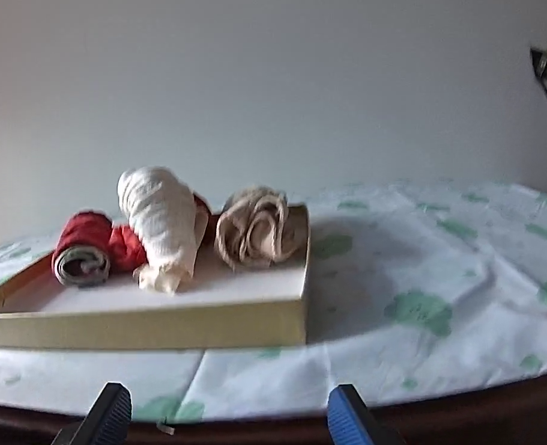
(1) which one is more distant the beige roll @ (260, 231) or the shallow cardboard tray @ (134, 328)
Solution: the beige roll
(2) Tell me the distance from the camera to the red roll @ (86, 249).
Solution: roughly 32.8 cm
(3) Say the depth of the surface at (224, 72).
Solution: roughly 64.7 cm
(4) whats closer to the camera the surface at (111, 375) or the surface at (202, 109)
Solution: the surface at (111, 375)
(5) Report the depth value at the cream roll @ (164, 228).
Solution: roughly 31.9 cm
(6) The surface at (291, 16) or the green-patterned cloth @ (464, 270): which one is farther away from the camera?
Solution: the surface at (291, 16)
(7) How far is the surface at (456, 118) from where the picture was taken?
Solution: roughly 65.2 cm
